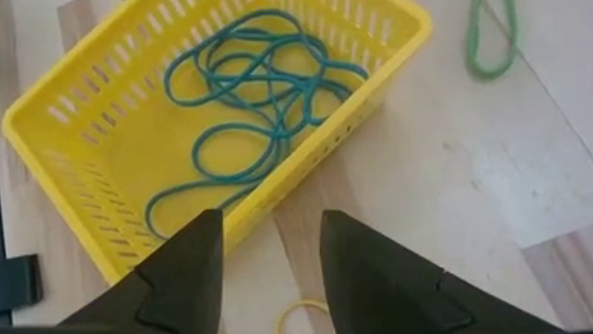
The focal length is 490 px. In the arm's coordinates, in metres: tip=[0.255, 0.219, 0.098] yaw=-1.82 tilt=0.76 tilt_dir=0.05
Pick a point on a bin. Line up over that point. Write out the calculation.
Bin: pixel (217, 116)
Spot straight below the gripper: (322, 277)
Gap right in the image: about -0.047 m
Gap up in the image: about 0.081 m
Image right, in the arm's axes = (cos(yaw), sin(yaw)) = (cos(-1.82), sin(-1.82)) = (-0.247, -0.969)
Image up, in the arm's axes = (-sin(yaw), cos(yaw)) = (0.969, -0.247)
Move = gap right * image right + gap up * image up = -0.047 * (-0.247, -0.969) + 0.081 * (0.969, -0.247) = (0.090, 0.026) m
Goal = tip + move = (0.255, 0.219) + (0.090, 0.026) = (0.345, 0.245) m
Distance to move = sqrt(0.090^2 + 0.026^2) = 0.094 m
Already lined up (within 0.02 m)? 0.094 >= 0.02, so no
